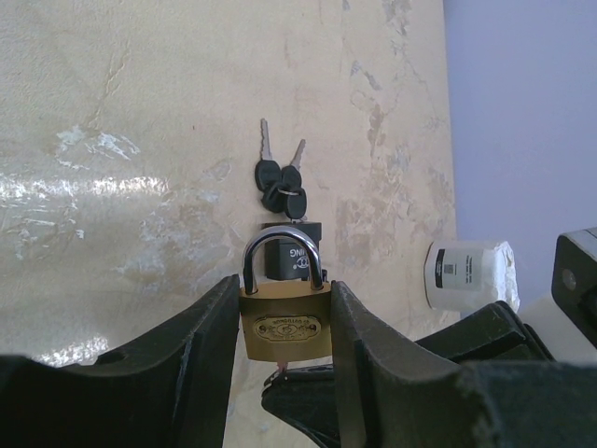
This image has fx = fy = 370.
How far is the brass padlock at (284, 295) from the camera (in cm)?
15.6
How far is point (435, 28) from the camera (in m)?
0.634
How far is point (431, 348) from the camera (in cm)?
17.9
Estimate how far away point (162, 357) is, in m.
0.072
